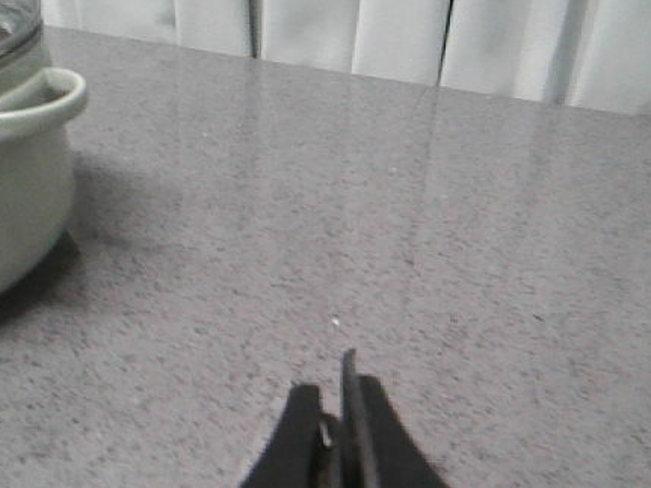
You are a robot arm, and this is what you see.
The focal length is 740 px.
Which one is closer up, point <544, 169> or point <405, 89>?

point <544, 169>

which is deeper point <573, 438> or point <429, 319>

point <429, 319>

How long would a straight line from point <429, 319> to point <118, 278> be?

184 millimeters

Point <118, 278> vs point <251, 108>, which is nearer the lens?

point <118, 278>

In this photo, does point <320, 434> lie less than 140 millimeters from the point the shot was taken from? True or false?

true

